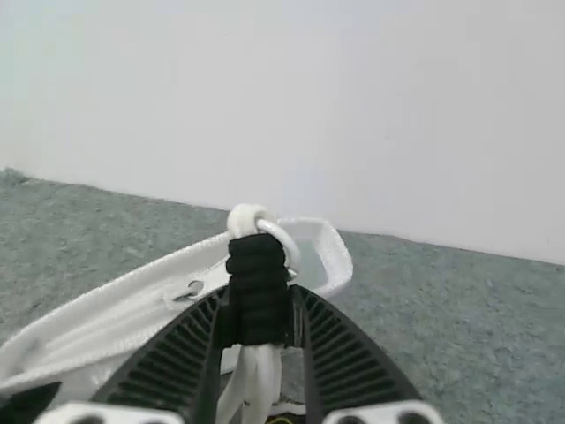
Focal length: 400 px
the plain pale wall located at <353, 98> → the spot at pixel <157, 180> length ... 28 cm
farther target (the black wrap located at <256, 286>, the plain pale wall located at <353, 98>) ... the plain pale wall
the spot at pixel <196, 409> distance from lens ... 8 cm
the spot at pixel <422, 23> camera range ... 38 cm
